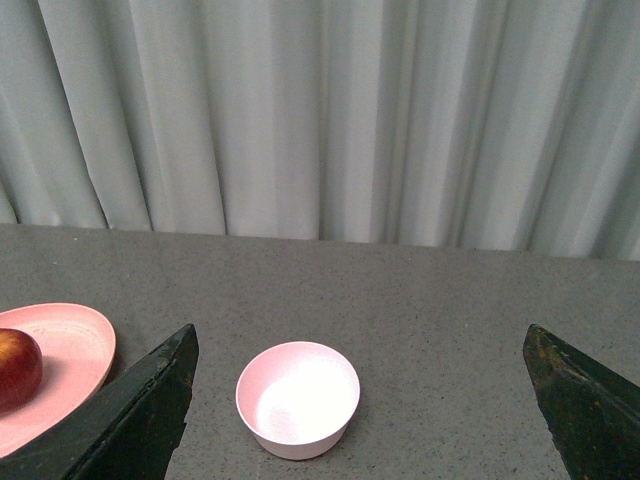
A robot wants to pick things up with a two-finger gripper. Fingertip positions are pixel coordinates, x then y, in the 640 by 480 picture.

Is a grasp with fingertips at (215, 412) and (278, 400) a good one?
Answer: Yes

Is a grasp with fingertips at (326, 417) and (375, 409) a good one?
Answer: Yes

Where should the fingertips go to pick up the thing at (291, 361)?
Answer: [[332, 403], [367, 401]]

